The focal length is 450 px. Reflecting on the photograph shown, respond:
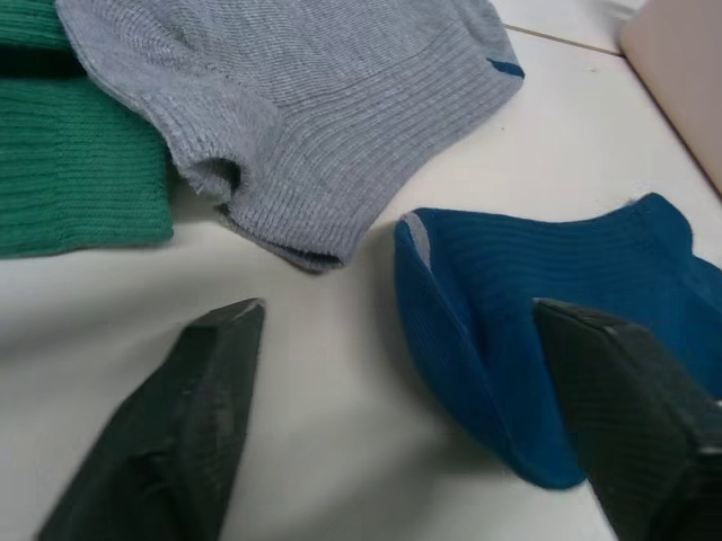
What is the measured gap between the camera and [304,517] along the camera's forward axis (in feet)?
0.319

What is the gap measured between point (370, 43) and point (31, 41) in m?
0.107

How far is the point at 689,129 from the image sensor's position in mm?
279

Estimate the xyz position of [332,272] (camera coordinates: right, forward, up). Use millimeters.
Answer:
(-9, 132, -2)

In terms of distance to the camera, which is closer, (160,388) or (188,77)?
(160,388)

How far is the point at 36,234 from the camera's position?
3.74 inches

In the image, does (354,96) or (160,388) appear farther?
(354,96)

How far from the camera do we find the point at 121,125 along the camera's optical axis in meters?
0.101

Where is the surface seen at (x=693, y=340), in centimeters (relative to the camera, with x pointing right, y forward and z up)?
(12.3, 16.3, -2.8)

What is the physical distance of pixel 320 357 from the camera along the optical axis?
0.385 ft

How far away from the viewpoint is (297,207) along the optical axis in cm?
12.7

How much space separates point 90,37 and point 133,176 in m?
0.031

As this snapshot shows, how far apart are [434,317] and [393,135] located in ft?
0.243

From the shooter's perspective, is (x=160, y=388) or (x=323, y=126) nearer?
(x=160, y=388)

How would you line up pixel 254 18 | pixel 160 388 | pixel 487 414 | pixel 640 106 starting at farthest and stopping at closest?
pixel 640 106 → pixel 254 18 → pixel 487 414 → pixel 160 388

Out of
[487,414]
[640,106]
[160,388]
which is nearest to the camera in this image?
[160,388]

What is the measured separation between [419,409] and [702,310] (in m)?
0.126

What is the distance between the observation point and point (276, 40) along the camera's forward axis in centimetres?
13.6

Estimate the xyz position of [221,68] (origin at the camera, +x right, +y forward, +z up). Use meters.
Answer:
(-0.039, 0.122, 0.054)

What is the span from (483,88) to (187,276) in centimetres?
14.2

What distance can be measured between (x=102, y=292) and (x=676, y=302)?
0.629 ft

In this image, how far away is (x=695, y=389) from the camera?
2.38 inches

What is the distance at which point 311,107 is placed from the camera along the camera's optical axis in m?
0.137
